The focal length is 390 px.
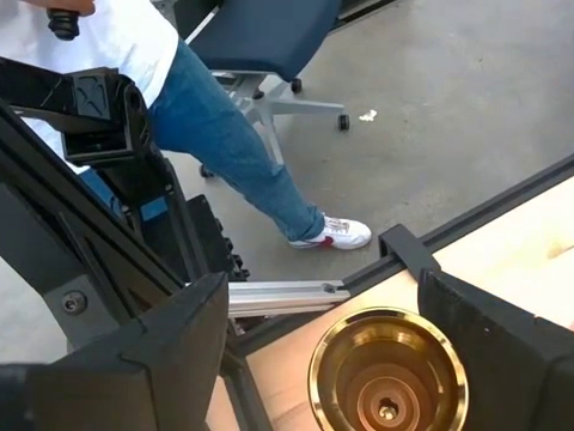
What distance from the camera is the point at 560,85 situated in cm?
155.3

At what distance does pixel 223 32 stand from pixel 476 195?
1.028m

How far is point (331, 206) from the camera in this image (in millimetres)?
1465

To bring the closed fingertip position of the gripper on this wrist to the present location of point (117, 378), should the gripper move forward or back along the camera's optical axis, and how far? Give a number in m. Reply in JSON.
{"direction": "back", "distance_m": 0.062}

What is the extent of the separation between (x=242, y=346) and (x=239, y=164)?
0.595m

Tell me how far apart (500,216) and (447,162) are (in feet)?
3.887

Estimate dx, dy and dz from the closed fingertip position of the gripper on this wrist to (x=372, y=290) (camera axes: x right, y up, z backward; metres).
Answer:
(0.067, -0.049, -0.244)

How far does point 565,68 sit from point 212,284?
2.017 metres

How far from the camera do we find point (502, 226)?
35.7 cm

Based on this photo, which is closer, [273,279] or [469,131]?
[273,279]

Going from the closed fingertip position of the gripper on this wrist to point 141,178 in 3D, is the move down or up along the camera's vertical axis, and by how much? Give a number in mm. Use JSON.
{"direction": "up", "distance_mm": 61}

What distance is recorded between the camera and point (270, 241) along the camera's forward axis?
1.437 meters

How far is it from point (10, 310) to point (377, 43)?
2.107 metres

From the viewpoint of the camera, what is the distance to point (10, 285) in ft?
5.381

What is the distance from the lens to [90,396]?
0.042 meters

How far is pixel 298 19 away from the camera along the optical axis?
1.225 m

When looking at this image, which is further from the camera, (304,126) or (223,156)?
(304,126)

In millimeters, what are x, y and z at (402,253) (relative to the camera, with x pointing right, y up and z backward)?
(107, -35, -357)

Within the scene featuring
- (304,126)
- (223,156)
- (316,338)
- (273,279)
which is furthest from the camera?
(304,126)

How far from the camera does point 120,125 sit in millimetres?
383

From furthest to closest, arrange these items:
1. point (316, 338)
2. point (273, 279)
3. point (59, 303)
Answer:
point (273, 279) → point (316, 338) → point (59, 303)

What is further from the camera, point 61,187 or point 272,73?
point 272,73

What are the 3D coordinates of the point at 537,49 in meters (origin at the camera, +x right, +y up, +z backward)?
(1.118, 0.738, -1.709)

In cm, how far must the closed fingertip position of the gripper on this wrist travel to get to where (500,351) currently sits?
4.7

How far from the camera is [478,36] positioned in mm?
1869

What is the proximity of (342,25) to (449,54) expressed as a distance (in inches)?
26.65

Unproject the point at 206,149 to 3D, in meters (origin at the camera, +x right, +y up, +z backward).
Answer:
(-0.170, 0.140, -0.820)
